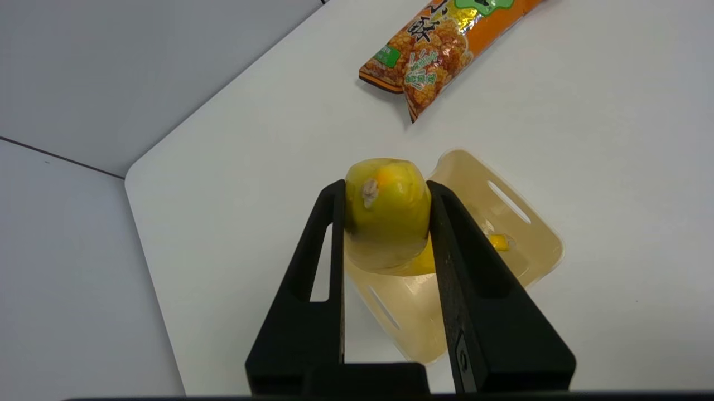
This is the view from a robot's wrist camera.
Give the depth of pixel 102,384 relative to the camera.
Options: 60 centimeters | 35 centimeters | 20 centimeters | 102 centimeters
35 centimeters
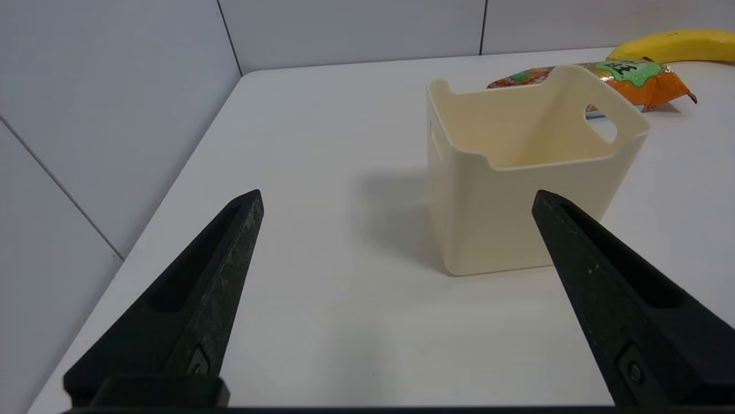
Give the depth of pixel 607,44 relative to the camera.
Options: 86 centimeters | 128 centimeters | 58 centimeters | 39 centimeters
58 centimeters
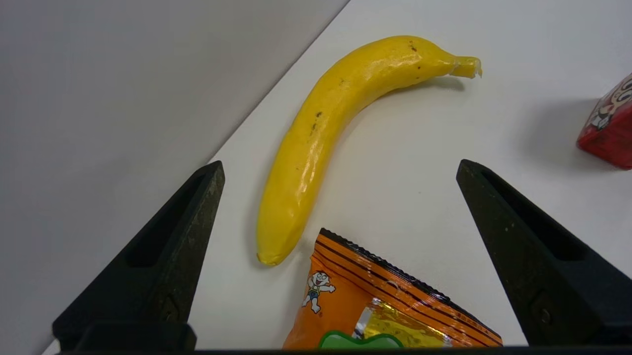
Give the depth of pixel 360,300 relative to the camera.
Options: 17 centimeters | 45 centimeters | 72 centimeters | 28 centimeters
17 centimeters
